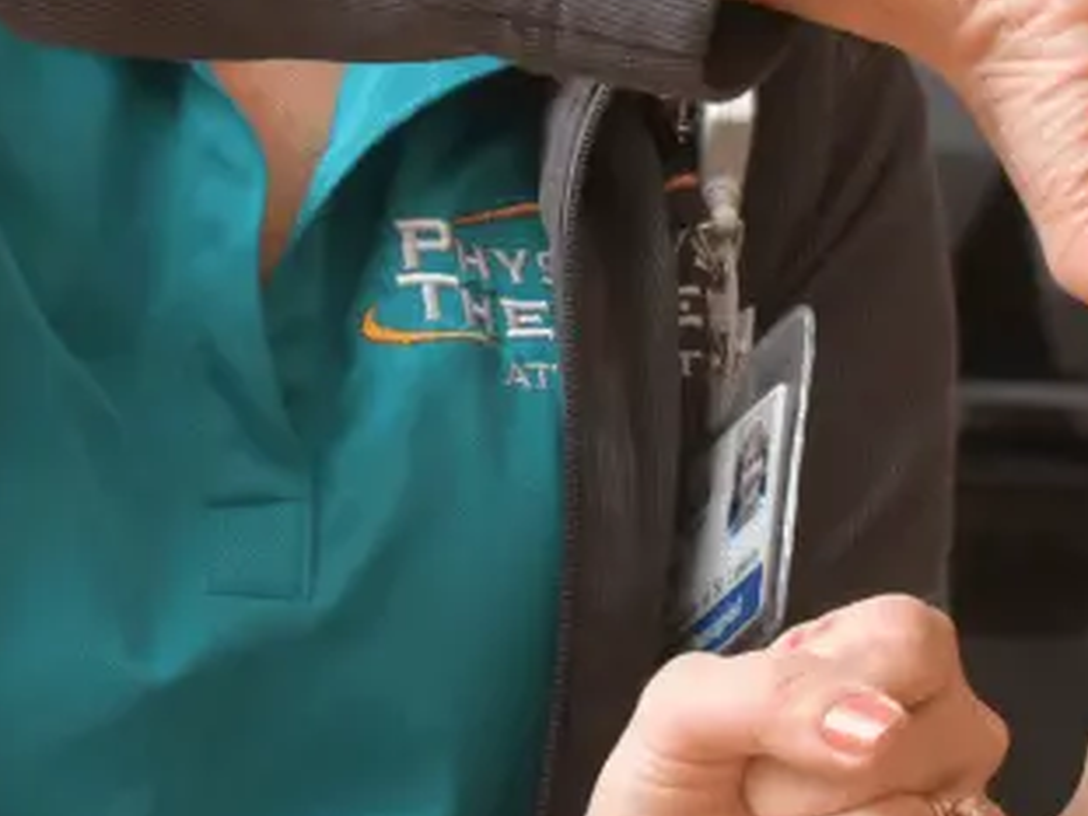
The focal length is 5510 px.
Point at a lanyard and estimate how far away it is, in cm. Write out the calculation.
Position in the image: (715, 250)
Endpoints: (711, 422), (718, 103)
Apparent span = √((718 - 711)² + (422 - 103)²) = 319 px
Real span ≈ 7.3 cm
Distance from the camera = focal length × real span / apparent span = 5510 × 7.3 / 319 = 126.1 cm
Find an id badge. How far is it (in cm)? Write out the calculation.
Position in the image: (746, 495)
Endpoints: (715, 653), (788, 309)
Apparent span = √((788 - 715)² + (653 - 309)²) = 352 px
Real span ≈ 7.8 cm
Distance from the camera = focal length × real span / apparent span = 5510 × 7.8 / 352 = 122.1 cm
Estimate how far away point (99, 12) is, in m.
1.100
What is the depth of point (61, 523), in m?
1.212
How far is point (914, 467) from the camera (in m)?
1.337
